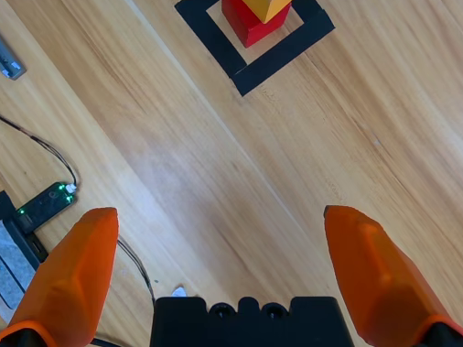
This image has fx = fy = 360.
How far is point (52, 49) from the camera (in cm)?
32.4
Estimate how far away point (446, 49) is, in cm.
31.6
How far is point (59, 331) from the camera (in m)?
0.090
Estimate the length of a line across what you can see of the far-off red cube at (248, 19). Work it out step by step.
True size ≈ 5.0 cm
Endpoints: (222, 11), (277, 28)
Apparent size = √((277 − 222)² + (28 − 11)²) = 58 px
